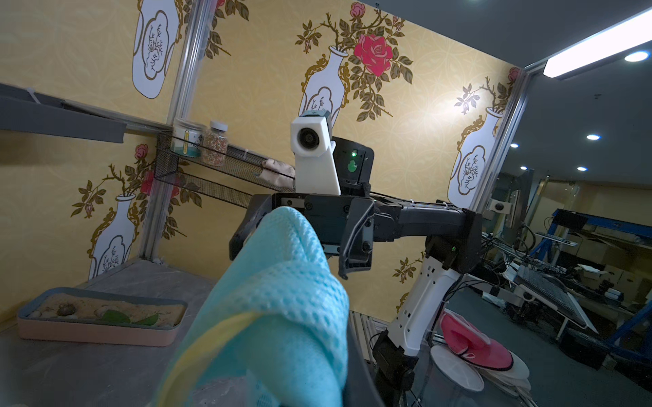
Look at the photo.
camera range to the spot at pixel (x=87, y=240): 56.9 cm
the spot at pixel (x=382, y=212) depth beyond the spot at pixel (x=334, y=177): 8.5 cm
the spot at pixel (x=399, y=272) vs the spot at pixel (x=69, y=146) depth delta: 33.9 cm
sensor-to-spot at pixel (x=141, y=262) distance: 71.0 cm
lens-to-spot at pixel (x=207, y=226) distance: 79.4 cm
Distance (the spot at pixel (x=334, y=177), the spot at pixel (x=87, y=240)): 70.6 cm
